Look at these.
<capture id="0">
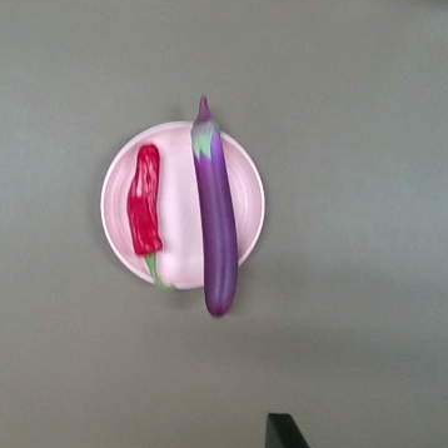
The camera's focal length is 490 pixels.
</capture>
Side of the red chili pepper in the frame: left.
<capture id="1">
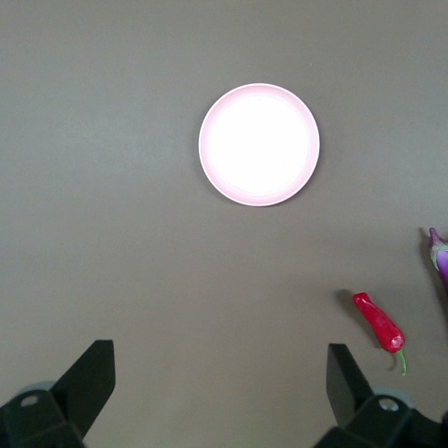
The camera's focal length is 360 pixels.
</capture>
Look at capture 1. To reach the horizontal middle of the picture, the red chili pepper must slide left.
